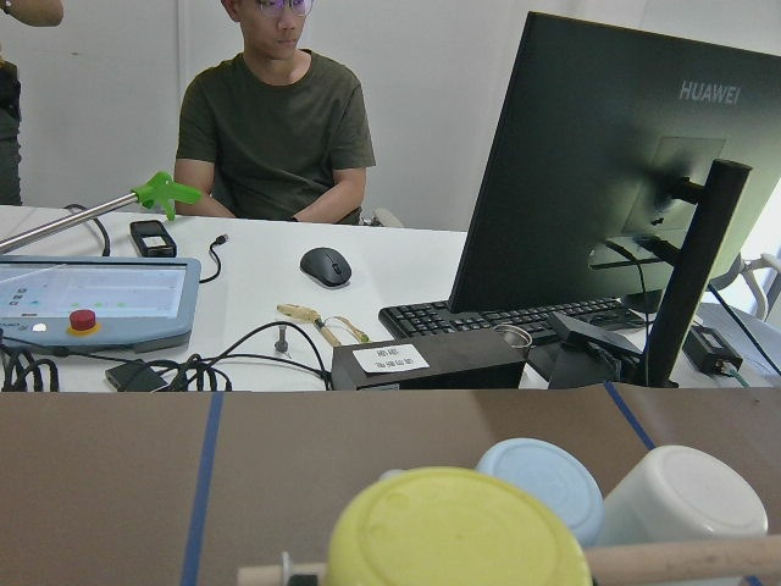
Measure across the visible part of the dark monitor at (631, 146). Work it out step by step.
Actual span ≈ 31.5 cm
Edges: (603, 296), (652, 34)
Apparent span = √((652 - 603)² + (296 - 34)²) = 267 px
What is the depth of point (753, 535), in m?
0.24
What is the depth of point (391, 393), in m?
0.55
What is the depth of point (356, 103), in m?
1.42
